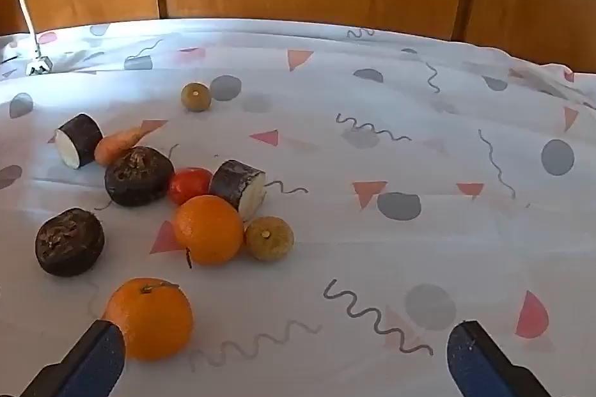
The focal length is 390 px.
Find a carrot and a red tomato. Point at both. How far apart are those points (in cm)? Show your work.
Carrot: pixel (125, 141), depth: about 24.6 cm
Red tomato: pixel (190, 185), depth: about 22.9 cm
Gap in the image plane: about 5.9 cm
Depth gap = 24.6 - 22.9 = 1.7 cm
Straight-line distance = sqrt(gap in the image plane^2 + depth gap^2) = sqrt(5.9^2 + 1.7^2) = 6.1 cm
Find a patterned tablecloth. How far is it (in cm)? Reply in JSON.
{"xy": [422, 208], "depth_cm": 24.5}
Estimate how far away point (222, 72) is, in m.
0.346
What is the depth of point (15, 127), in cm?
30.0
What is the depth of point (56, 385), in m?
0.067
